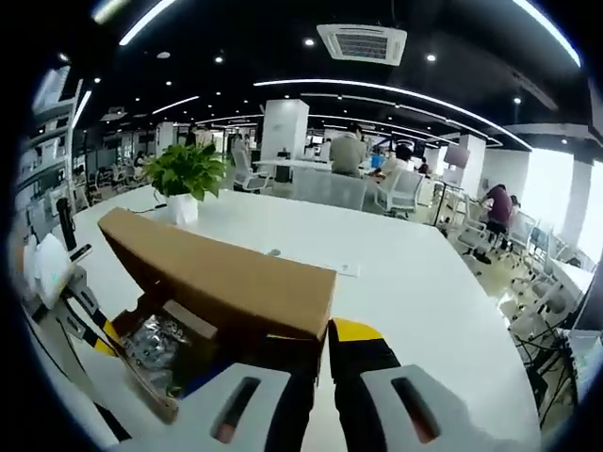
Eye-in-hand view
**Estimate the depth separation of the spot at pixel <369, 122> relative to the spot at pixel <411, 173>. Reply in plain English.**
Looks like 316cm.

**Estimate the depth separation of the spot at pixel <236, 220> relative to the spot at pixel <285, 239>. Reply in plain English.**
Looks like 10cm.

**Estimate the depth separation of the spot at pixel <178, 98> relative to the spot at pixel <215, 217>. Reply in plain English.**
Looks like 274cm.

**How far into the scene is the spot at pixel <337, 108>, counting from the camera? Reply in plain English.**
The camera is 548cm from the spot at pixel <337, 108>.

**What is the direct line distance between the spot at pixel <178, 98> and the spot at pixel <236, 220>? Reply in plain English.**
Just about 571cm.

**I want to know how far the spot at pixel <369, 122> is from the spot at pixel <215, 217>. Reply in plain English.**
Just about 609cm.

